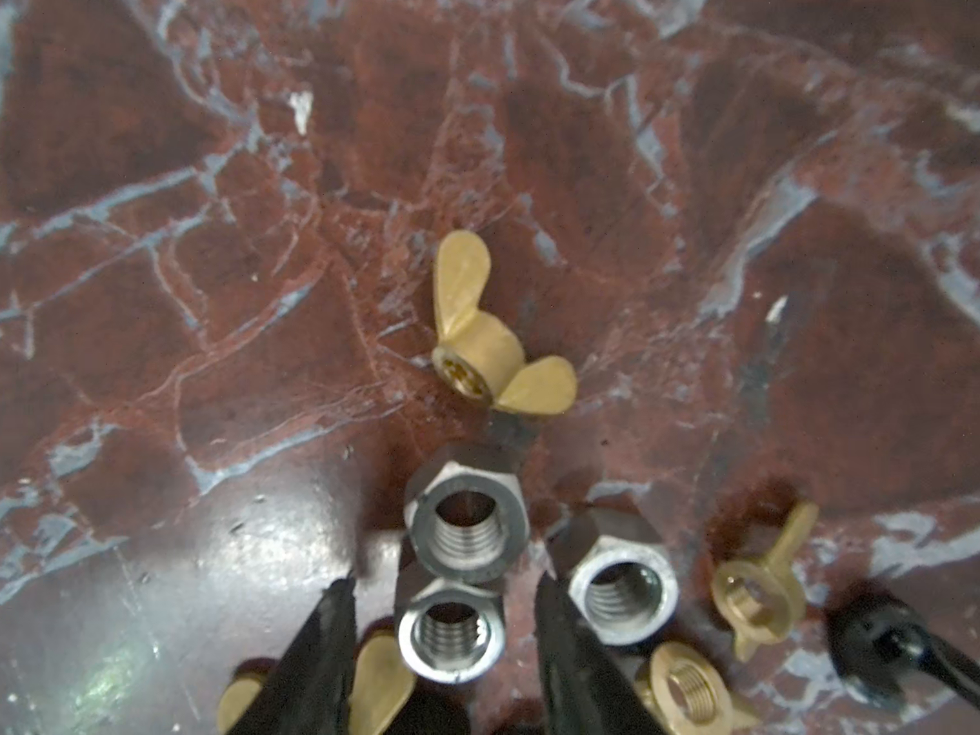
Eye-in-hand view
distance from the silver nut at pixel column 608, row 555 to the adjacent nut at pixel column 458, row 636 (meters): 0.039
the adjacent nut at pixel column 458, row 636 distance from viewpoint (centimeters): 10.1
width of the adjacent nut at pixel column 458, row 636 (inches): 1.0
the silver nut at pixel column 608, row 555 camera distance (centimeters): 9.1
